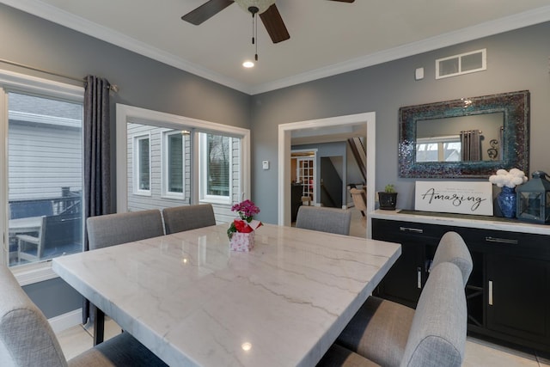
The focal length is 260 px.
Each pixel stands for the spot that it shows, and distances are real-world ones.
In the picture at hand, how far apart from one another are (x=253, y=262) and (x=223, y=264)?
148mm

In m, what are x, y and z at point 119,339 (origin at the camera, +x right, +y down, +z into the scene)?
(-0.68, 0.68, 1.14)

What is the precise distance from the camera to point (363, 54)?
9.74 feet

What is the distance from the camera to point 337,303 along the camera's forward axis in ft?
2.99

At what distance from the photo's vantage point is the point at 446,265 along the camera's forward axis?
3.11ft

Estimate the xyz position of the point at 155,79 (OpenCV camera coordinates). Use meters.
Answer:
(-1.34, -1.16, 2.91)

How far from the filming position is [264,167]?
158 inches

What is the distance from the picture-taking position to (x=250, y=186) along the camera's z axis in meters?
4.14

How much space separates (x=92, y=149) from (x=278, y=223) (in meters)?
2.44

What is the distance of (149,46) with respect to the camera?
277cm

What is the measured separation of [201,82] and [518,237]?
358cm

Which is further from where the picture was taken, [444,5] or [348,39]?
[348,39]

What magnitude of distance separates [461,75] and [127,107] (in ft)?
11.0

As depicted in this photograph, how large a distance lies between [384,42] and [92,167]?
311 cm

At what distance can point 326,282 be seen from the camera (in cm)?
110

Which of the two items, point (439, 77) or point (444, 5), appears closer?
point (444, 5)

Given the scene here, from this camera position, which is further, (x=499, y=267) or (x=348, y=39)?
(x=348, y=39)

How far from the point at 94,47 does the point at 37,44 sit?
42cm

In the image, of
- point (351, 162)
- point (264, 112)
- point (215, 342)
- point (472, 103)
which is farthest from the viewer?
point (351, 162)

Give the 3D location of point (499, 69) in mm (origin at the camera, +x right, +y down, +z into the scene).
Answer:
(2060, -1048, 2385)

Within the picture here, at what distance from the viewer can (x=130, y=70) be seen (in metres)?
2.70

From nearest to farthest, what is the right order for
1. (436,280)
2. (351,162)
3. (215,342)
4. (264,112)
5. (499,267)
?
(215,342) < (436,280) < (499,267) < (264,112) < (351,162)

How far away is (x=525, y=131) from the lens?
2.26 meters
